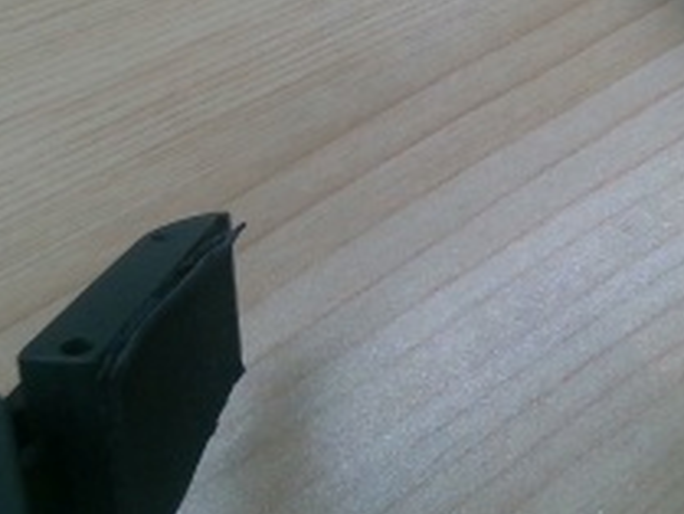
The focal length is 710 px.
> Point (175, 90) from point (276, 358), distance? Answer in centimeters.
About 6.4 centimeters, straight-line.
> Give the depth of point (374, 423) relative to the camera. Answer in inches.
It's roughly 4.7 inches from the lens.
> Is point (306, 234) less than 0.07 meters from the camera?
no
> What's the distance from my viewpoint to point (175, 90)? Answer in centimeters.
Roughly 15.3 centimeters from the viewpoint.
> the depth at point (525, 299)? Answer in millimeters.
The camera is 125 millimeters from point (525, 299).
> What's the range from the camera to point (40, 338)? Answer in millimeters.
Somewhere near 71 millimeters.
